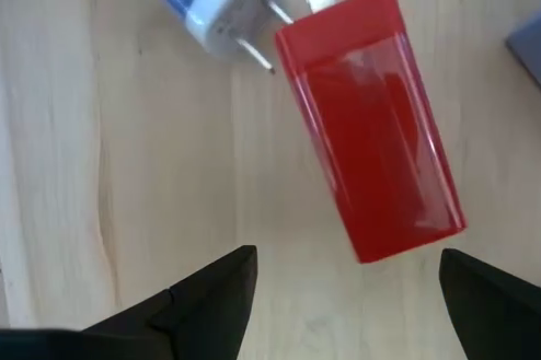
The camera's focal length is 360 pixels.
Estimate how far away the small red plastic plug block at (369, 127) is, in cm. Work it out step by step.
True span ~ 2.5 cm
Edge pixels: (315, 145), (429, 108)
Span in pixels = sqrt((429 - 315)**2 + (145 - 108)**2) = 120 px
Distance from the camera = focal length * true span / span in pixels = 360 * 2.5 / 120 = 7.5 cm
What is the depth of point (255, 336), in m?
0.132
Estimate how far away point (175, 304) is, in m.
0.068
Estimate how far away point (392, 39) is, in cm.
7.2
